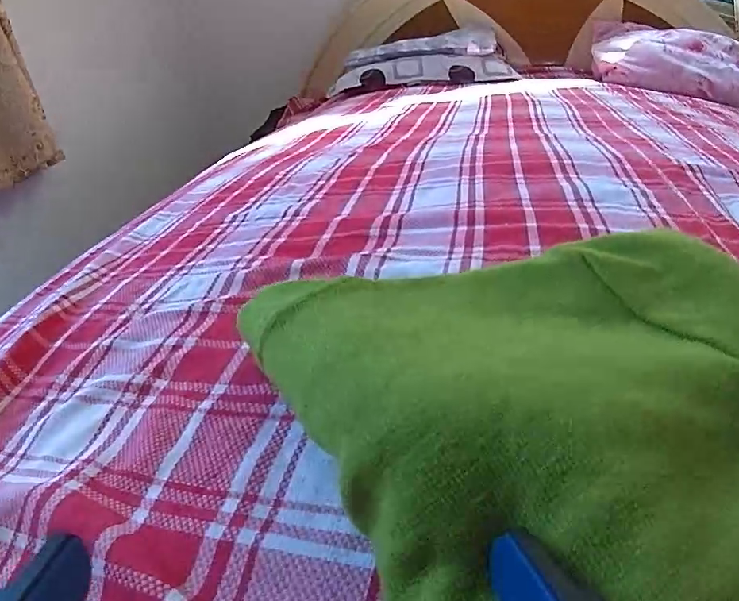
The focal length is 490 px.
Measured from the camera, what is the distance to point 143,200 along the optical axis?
5.305 feet

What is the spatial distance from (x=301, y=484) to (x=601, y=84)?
1.387 meters

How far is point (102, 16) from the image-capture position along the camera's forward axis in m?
1.412

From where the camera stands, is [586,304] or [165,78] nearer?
[586,304]

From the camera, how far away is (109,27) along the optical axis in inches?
56.90

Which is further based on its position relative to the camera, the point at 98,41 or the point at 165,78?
the point at 165,78

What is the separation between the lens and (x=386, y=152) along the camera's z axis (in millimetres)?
629

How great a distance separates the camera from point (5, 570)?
142 mm

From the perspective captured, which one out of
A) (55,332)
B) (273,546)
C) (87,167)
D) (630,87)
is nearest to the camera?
(273,546)

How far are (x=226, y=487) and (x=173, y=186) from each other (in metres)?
1.825

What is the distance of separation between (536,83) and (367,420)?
1.360 m

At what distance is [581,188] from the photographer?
415 millimetres

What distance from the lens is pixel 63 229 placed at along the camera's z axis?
1.286 meters

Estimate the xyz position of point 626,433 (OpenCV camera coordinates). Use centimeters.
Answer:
(6.6, 2.9, 10.7)

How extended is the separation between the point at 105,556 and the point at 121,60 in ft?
6.225

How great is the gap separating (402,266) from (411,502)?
0.753 ft

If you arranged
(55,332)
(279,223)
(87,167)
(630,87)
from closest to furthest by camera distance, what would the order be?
(55,332) → (279,223) → (630,87) → (87,167)

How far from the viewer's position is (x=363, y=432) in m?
0.132

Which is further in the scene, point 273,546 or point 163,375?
point 163,375

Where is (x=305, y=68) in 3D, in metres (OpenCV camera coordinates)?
(-0.222, -0.968, 1.836)

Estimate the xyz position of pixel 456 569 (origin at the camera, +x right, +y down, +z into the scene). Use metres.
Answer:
(0.023, 0.061, 0.099)

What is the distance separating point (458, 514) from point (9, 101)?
54.13 inches

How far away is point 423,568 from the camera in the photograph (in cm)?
10.4
